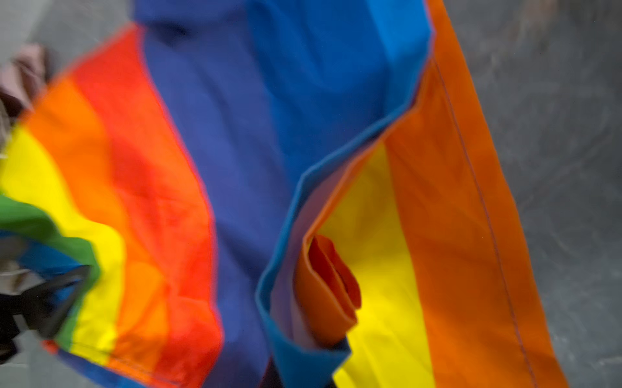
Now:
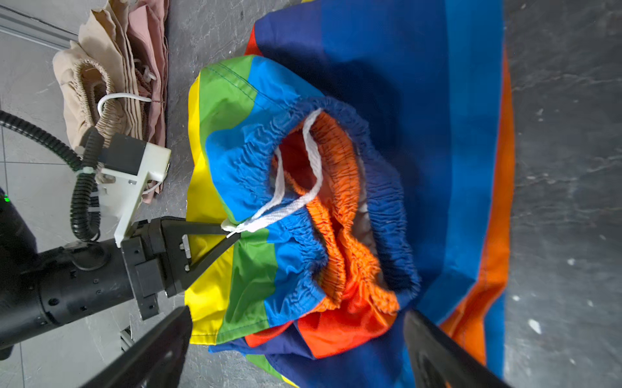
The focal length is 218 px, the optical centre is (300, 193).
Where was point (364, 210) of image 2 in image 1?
moved
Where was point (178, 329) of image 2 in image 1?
on the gripper
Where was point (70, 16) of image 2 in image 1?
out of view
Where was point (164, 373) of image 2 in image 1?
on the gripper
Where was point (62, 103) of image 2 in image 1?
out of view
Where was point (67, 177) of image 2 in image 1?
out of view
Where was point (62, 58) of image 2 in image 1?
out of view
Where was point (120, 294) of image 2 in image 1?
out of view
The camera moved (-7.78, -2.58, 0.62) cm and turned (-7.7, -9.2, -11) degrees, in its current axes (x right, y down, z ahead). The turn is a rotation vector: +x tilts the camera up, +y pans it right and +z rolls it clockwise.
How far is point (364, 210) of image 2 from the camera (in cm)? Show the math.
Match in image 1: it moved, so can't triangulate
Estimated depth ≈ 13.0 cm
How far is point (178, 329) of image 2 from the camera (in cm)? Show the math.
Match in image 1: it moves with the camera, so can't triangulate
Estimated depth ≈ 8.5 cm
